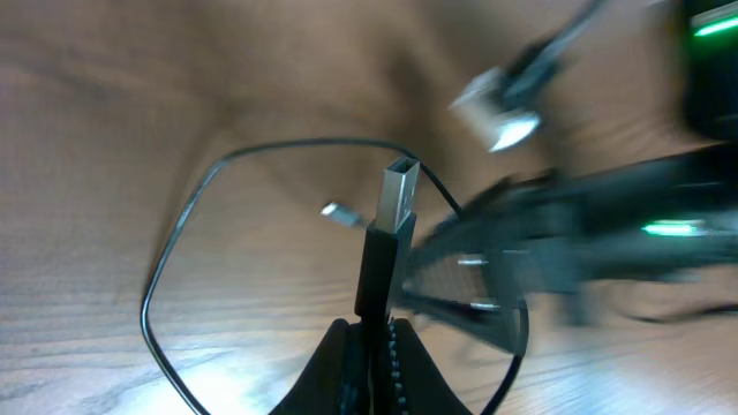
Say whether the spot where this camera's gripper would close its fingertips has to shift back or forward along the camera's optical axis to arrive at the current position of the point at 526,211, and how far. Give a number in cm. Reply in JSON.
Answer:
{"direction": "forward", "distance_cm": 7.7}

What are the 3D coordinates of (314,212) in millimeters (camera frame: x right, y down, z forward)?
(-47, 4, 308)

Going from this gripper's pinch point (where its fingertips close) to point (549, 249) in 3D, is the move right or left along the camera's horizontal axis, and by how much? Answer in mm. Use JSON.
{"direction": "right", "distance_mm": 82}

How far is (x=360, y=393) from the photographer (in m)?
0.075

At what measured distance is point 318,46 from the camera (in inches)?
12.72

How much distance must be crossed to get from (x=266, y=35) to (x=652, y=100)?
0.605 metres

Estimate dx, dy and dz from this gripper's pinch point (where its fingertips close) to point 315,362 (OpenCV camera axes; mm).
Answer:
(-10, -4, -25)

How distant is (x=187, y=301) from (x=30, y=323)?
3.28 inches

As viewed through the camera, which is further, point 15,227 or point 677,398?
point 677,398

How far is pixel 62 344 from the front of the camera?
22.5cm

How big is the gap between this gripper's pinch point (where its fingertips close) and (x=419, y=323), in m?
0.265

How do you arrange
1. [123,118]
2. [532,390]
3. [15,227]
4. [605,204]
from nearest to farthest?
[605,204] → [15,227] → [123,118] → [532,390]

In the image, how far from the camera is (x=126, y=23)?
0.838ft

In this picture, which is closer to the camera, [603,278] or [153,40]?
[603,278]

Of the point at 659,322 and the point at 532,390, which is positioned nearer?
the point at 532,390

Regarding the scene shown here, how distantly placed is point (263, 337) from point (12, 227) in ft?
0.550

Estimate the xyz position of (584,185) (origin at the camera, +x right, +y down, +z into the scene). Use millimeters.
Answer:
(111, -12, 195)

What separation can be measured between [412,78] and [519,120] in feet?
0.645

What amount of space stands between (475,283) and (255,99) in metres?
0.219

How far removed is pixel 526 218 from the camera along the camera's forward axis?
17.3 cm

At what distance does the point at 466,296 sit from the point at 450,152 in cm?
22.9

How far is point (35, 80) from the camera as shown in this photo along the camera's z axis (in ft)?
0.753

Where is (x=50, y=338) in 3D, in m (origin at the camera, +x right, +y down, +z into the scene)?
(-0.192, 0.078, 0.222)

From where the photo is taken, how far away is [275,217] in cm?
29.2

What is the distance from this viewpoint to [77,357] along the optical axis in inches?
8.94

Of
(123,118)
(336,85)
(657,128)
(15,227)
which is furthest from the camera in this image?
(657,128)

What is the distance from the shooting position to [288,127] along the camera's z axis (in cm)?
30.4
